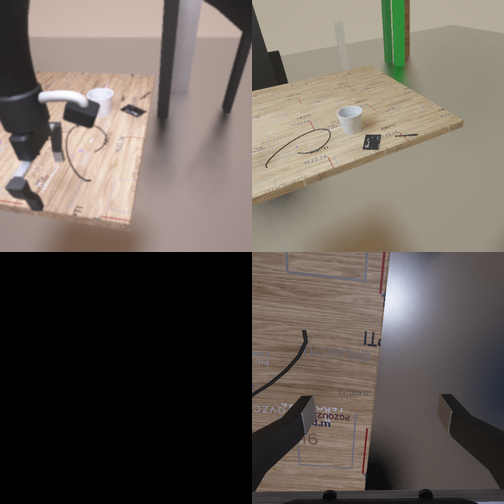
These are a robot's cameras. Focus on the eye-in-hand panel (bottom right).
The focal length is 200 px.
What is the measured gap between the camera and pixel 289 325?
218 mm

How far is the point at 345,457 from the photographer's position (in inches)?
11.40

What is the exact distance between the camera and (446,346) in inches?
37.46

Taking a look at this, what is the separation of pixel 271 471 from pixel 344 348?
0.225 meters

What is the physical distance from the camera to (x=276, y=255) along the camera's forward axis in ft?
0.633

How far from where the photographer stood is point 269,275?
0.655 feet

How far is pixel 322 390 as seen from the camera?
0.249 m

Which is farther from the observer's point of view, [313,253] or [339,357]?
[339,357]

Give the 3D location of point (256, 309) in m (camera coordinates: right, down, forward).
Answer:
(-0.131, -0.073, 0.211)

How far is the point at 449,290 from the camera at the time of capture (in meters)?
0.858

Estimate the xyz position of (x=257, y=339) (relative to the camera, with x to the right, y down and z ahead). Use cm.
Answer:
(-13.6, -4.4, 22.3)

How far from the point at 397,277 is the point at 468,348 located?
1.527ft

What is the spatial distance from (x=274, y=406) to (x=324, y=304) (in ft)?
0.478

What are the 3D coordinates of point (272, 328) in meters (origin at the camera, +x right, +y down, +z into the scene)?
(-0.118, -0.055, 0.219)

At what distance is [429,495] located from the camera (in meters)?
0.069

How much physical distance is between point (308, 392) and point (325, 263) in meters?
0.146

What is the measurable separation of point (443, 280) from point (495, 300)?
9.84 inches

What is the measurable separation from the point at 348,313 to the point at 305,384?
0.334 feet

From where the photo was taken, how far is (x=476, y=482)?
1293 mm
